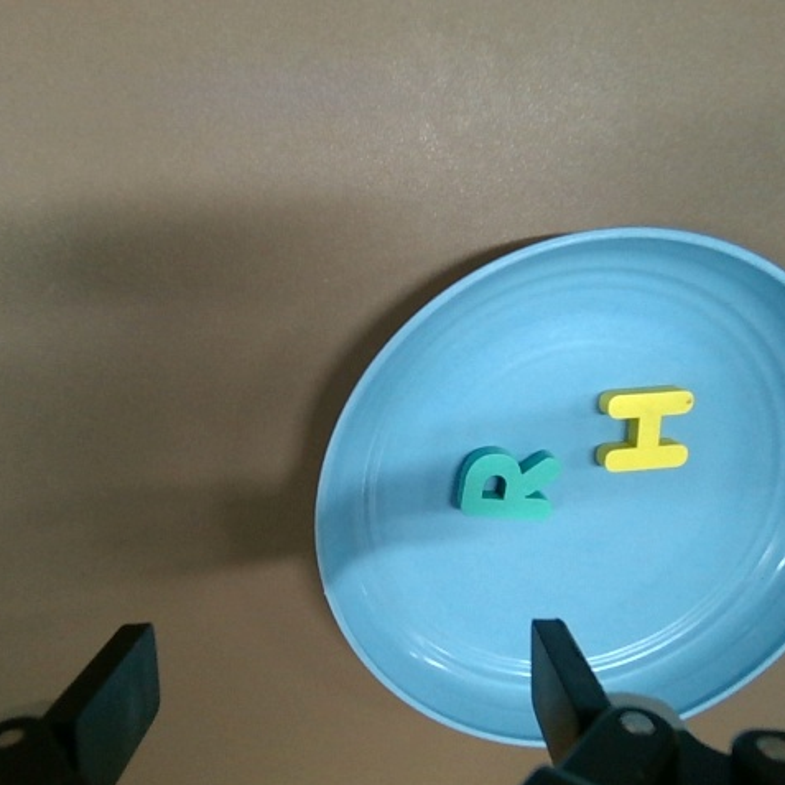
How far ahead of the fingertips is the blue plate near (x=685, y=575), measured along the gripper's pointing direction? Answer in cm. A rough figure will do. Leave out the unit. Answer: 9
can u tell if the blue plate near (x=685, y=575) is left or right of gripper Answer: right
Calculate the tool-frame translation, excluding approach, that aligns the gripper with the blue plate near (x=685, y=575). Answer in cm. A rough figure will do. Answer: 13 right and 2 down
